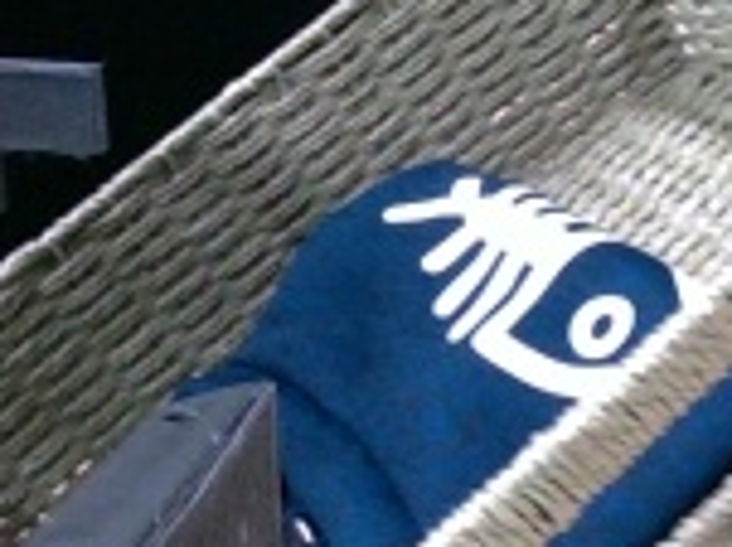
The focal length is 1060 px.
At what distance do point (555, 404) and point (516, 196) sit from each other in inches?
3.92

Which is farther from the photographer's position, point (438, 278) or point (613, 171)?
point (613, 171)

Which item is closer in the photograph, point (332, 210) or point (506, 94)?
point (332, 210)

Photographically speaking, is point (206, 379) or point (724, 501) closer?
point (724, 501)

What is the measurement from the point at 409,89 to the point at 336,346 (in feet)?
0.404

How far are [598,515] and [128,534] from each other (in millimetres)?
215

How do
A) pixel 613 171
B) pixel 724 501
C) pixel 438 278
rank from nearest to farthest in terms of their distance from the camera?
pixel 724 501
pixel 438 278
pixel 613 171

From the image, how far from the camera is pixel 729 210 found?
15.59 inches

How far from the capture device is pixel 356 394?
0.353 meters

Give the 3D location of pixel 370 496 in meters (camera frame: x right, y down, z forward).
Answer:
(0.002, 0.067, 0.314)

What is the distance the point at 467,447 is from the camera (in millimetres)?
302

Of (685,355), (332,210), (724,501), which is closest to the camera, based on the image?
(685,355)

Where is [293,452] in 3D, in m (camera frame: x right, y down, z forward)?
(-0.023, 0.059, 0.345)

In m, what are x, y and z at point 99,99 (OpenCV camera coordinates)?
(-0.071, -0.047, 0.307)

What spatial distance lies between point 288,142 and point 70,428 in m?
0.140

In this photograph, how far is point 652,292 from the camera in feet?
0.999

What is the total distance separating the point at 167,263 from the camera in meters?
0.422

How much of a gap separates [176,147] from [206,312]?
0.067 metres

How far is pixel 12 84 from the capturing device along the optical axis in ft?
0.997

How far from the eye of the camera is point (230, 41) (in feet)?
2.414

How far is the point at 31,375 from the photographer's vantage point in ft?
1.360

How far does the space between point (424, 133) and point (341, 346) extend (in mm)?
117

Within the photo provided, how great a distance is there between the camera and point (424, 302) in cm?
37.1
